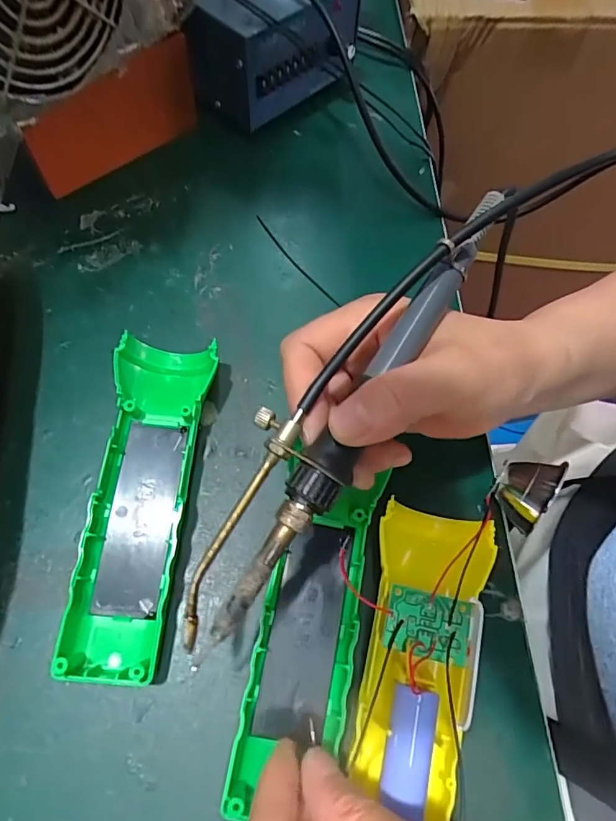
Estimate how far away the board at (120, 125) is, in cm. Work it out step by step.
Edges: (32, 159), (190, 75)
Actual size ≈ 11.8 cm
Size in the image = √((190 − 32)² + (159 − 75)²) = 179 px
Focal length ≈ 480 px
Distance = focal length × actual size / size in the image = 480 × 11.8 / 179 = 31.6 cm
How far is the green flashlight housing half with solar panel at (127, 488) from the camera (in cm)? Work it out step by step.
Edges: (168, 351), (101, 684)
Actual size ≈ 16.9 cm
Size in the image = √((168 − 101)² + (684 − 351)²) = 340 px
Distance = focal length × actual size / size in the image = 480 × 16.9 / 340 = 23.9 cm
